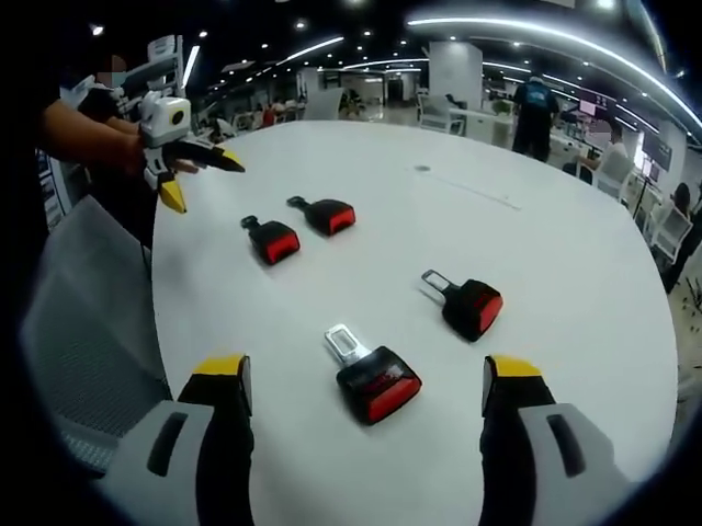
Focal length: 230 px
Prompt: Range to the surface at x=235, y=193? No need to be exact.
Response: 51 cm

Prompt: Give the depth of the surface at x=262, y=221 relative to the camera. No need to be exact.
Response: 38 cm

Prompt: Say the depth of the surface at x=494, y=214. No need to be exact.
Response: 38 cm

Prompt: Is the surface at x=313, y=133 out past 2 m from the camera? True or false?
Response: false

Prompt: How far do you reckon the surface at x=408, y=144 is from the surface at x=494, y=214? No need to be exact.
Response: 50 cm

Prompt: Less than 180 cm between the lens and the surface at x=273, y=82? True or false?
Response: false

